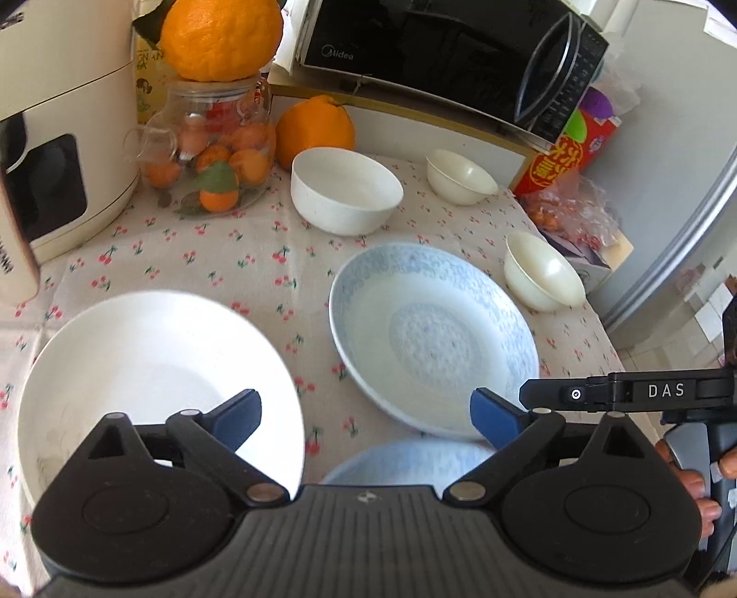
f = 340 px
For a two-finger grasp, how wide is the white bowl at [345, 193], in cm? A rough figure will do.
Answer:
Maybe 10 centimetres.
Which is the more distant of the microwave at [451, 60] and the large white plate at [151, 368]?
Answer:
That would be the microwave.
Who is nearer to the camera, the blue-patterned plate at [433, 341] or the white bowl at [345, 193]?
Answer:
It's the blue-patterned plate.
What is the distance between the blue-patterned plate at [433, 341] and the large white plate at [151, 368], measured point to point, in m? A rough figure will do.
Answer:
roughly 0.21 metres
